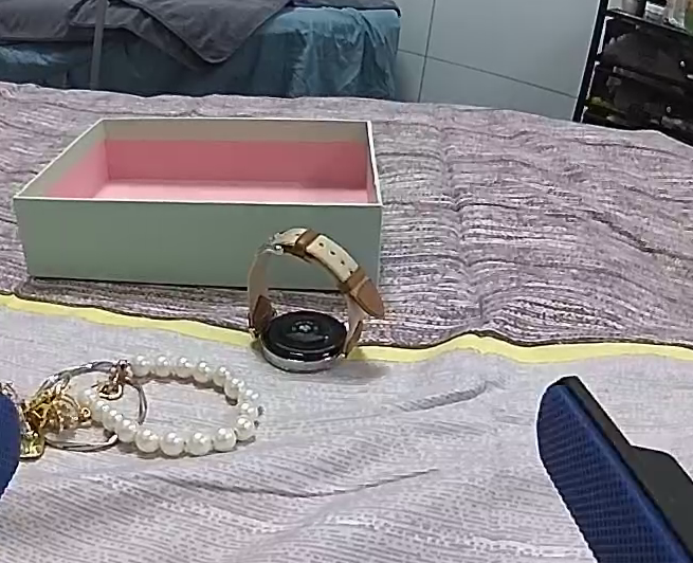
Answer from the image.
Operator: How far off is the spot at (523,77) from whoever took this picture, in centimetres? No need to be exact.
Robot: 142 centimetres.
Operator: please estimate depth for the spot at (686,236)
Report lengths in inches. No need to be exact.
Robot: 18 inches.
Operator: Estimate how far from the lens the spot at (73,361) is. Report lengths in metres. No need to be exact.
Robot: 0.27 metres.
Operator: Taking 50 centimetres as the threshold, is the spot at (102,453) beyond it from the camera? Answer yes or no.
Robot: No.
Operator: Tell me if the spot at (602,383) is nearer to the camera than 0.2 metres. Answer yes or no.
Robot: No.
